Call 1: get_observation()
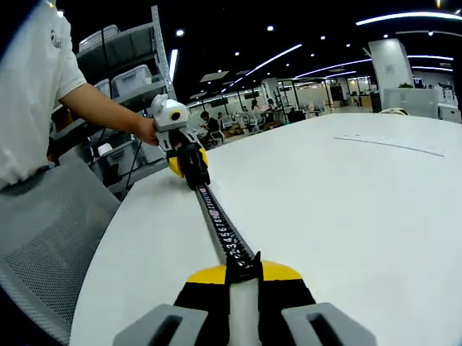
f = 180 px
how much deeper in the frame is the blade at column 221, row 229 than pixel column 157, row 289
about 4.5cm

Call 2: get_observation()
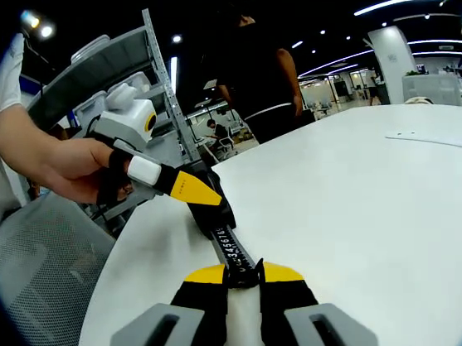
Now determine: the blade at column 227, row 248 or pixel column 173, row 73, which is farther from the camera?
pixel column 173, row 73

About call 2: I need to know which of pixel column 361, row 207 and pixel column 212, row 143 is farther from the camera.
pixel column 212, row 143

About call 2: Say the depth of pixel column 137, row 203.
about 97.9cm

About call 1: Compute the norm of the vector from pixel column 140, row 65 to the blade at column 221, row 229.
about 140.4cm

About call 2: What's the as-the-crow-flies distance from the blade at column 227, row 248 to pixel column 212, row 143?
about 436.4cm

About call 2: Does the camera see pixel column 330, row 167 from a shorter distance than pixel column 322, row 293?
no

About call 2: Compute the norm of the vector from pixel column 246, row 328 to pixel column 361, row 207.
about 14.5cm

